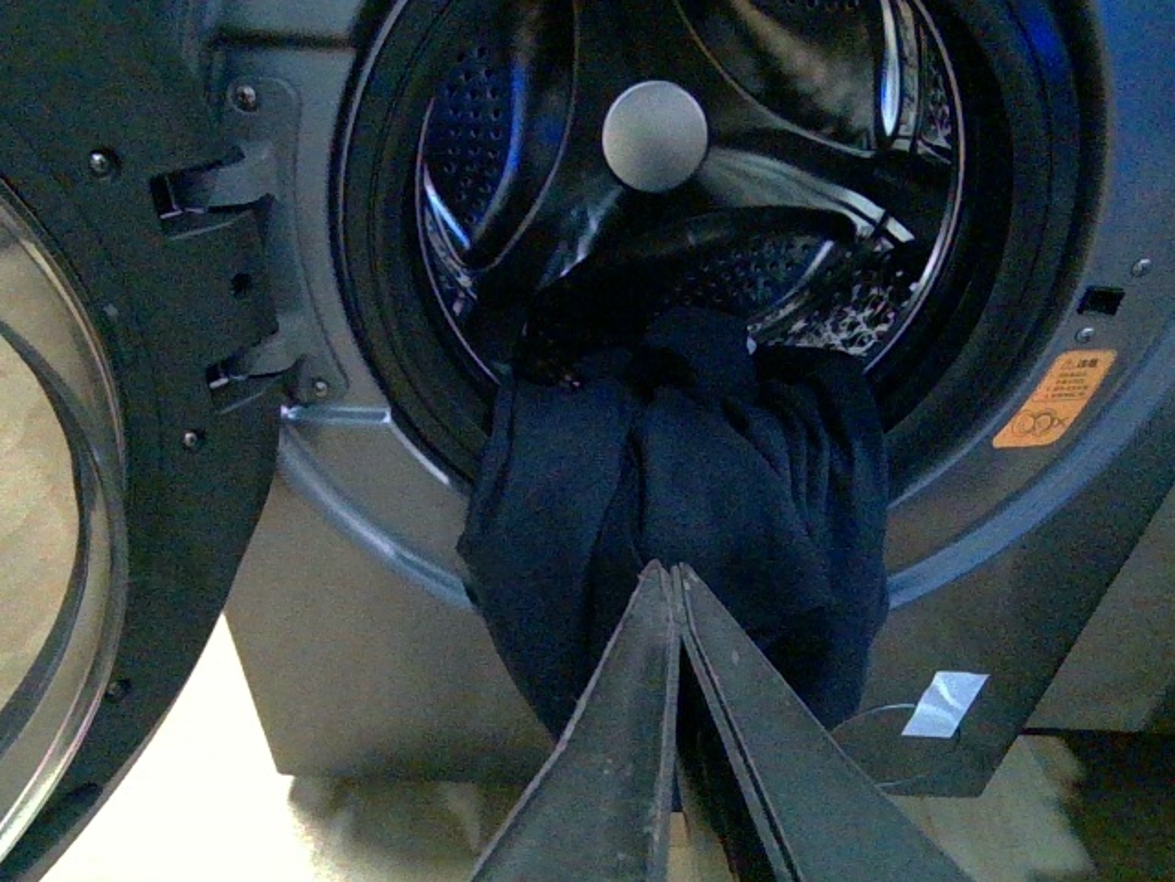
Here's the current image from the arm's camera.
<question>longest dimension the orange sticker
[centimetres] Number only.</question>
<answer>6.5</answer>
